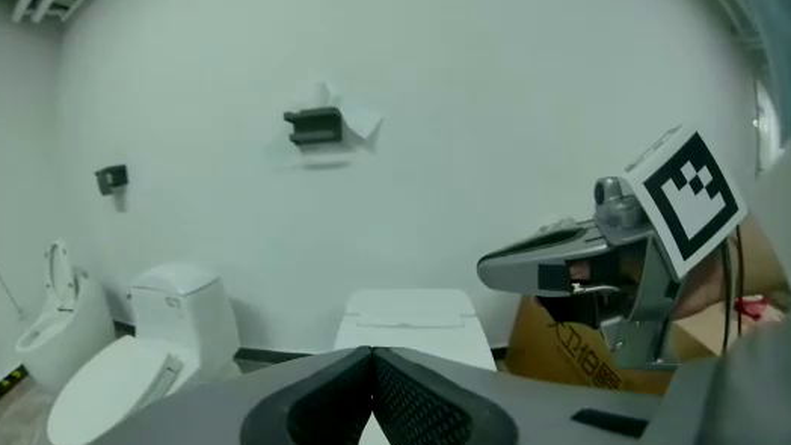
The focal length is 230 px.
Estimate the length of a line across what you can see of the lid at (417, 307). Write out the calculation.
Actual size ≈ 38.7 cm
Opposite edges: (346, 307), (471, 307)
Apparent size = 471 - 346 = 125 px
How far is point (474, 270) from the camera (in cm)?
83.0
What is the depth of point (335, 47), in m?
0.624
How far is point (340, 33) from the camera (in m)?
0.608
